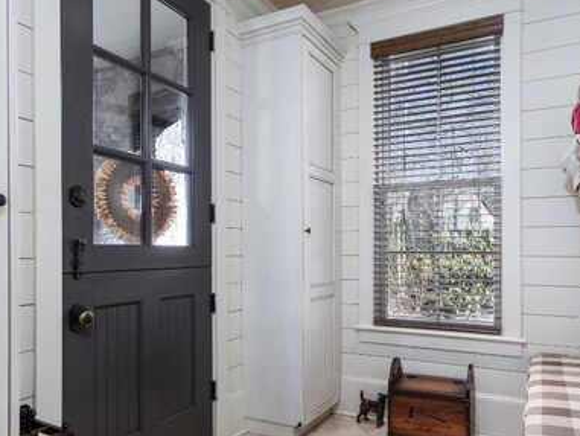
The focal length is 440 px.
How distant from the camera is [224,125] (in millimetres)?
2591

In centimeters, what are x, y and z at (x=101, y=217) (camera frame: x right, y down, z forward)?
(-76, 1, 193)

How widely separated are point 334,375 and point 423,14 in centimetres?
234

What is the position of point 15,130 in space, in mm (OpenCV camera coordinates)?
(-684, -215, 1235)

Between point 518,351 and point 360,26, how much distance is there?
2262mm

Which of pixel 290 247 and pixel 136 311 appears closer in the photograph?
pixel 136 311

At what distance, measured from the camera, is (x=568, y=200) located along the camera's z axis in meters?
2.21

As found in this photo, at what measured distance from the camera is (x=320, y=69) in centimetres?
274

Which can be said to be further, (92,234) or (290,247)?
(290,247)

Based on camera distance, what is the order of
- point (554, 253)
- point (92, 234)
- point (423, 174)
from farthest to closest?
point (423, 174)
point (554, 253)
point (92, 234)

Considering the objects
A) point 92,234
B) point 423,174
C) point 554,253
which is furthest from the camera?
point 423,174

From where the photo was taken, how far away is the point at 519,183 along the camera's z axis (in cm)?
235

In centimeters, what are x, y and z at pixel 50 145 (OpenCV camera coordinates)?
(-85, -25, 175)

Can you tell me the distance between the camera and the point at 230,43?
269cm

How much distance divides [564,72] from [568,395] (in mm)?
1709

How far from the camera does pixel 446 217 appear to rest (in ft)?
8.44

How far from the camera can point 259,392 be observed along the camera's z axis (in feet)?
8.31

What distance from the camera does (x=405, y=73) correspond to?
2770 mm

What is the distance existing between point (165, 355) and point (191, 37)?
1.63m

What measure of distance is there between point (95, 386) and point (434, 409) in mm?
1623

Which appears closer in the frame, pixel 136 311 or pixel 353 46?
pixel 136 311

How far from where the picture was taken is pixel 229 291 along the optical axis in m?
2.55

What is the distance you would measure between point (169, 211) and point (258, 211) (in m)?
0.57
